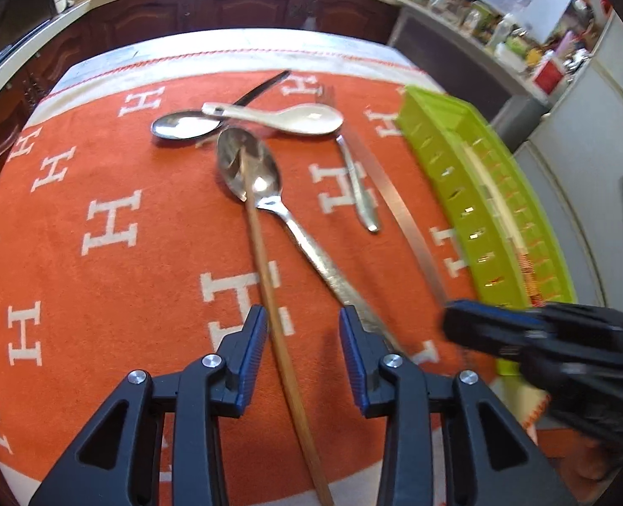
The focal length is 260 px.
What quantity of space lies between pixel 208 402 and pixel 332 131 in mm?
214

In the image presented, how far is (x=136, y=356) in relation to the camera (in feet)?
0.366

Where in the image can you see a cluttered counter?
(520, 32)

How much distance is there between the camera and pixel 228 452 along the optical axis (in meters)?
0.103

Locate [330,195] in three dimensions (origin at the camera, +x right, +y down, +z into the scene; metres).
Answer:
(0.014, -0.042, 0.186)

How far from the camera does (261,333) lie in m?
0.103

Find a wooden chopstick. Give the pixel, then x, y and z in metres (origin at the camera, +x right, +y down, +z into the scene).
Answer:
(268, 289), at (-0.025, 0.021, 0.146)

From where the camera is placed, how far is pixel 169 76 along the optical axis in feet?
0.703

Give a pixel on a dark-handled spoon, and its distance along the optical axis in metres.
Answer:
(184, 125), 0.174 metres

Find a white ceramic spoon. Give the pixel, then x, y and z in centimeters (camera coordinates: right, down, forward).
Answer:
(294, 118), at (-1.5, -11.6, 20.2)

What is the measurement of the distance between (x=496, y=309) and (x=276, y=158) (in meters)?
0.177

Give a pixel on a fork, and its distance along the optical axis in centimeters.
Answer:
(358, 184), 19.3 centimeters

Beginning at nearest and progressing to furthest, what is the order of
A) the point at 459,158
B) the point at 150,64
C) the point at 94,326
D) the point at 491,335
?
1. the point at 491,335
2. the point at 94,326
3. the point at 459,158
4. the point at 150,64

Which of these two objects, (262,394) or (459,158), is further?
(459,158)

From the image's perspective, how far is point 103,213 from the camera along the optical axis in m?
0.138

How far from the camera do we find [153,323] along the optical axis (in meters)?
0.122

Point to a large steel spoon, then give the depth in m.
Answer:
[252, 166], 0.164 m

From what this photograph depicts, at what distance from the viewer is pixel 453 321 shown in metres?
0.102

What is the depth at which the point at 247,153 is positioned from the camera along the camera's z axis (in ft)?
0.532

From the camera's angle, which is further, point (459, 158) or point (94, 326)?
point (459, 158)

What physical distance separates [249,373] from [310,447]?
7.9 cm

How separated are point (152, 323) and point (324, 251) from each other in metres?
0.114

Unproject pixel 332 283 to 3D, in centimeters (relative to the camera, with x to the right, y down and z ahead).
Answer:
(1.3, 1.8, 15.5)
